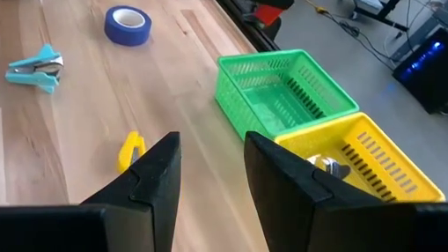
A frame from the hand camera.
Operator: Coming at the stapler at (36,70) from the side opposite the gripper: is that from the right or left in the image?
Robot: left
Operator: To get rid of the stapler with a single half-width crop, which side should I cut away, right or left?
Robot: left
